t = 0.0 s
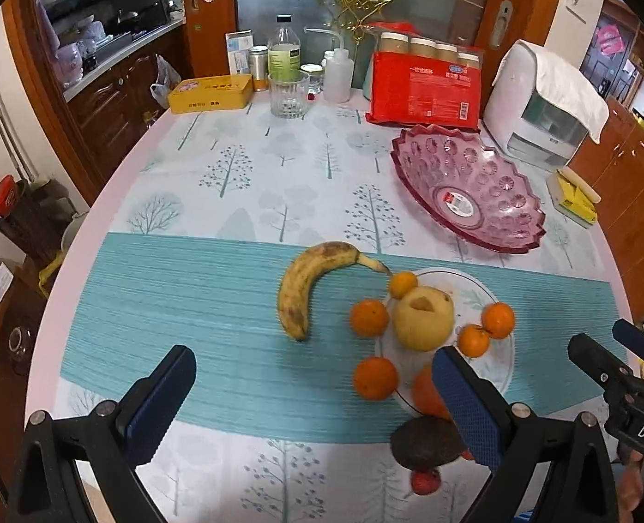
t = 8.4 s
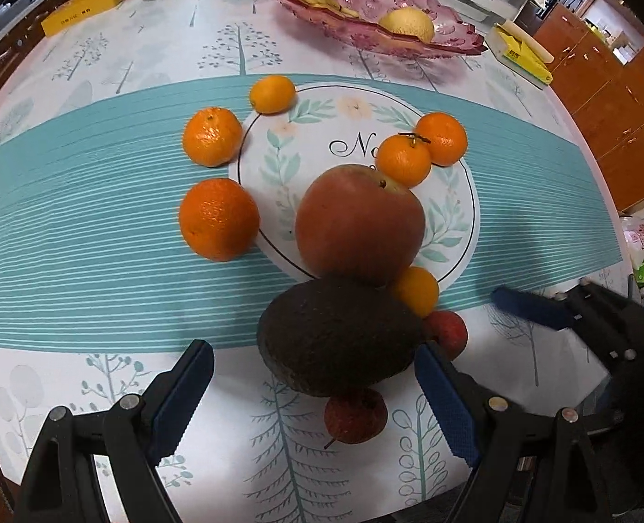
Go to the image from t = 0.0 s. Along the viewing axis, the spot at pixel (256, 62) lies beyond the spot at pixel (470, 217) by 10 centimetres.
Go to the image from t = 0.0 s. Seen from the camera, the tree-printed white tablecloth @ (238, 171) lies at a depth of 43 centimetres.
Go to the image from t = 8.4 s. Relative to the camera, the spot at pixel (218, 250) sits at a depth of 14 centimetres.
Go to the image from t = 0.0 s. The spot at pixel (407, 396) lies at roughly 27 centimetres from the camera.
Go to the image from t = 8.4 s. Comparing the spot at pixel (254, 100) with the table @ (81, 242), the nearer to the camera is the table @ (81, 242).
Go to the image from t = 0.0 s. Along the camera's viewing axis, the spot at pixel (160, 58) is 125 centimetres out.
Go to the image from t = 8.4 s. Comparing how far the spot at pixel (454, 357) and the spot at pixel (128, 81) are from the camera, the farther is the spot at pixel (128, 81).
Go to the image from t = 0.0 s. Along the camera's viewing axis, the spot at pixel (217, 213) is 38 centimetres out.
